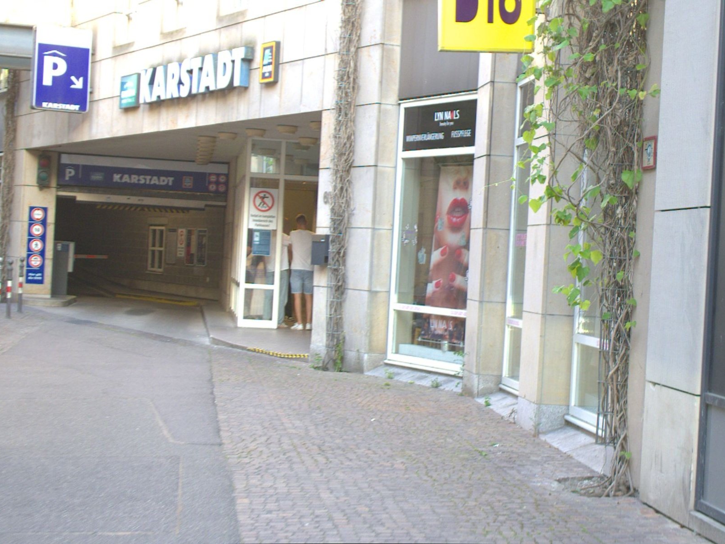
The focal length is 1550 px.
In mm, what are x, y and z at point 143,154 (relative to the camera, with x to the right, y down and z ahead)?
(-4613, -2462, 32706)

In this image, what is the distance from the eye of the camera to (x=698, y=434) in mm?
8436

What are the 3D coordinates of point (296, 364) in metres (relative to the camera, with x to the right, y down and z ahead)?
(-0.82, 1.14, 19.18)

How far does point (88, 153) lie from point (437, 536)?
83.9 ft

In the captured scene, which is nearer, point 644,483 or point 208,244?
point 644,483

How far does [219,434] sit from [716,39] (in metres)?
5.36

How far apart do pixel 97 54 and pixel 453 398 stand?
583 inches

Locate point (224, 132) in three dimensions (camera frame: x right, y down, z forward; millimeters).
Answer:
(-2248, -2261, 25316)

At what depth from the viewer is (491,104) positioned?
16258mm

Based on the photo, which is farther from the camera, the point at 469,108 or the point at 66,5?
the point at 66,5

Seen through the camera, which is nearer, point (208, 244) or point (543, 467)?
point (543, 467)

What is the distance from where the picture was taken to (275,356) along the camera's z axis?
20394 mm

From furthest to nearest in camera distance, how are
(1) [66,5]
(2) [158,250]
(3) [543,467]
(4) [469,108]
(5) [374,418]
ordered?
(2) [158,250] > (1) [66,5] > (4) [469,108] > (5) [374,418] > (3) [543,467]

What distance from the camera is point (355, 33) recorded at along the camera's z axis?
19076 mm

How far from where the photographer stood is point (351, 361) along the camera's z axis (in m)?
19.1

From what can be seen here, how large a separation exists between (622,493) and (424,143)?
949 centimetres

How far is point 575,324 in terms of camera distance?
12921mm

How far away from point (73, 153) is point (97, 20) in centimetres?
440

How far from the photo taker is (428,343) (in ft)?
60.3

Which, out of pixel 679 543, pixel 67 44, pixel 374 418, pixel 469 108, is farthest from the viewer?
pixel 67 44

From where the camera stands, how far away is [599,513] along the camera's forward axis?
8959 mm

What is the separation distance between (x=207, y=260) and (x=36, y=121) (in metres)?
6.20

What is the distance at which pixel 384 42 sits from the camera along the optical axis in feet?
61.2
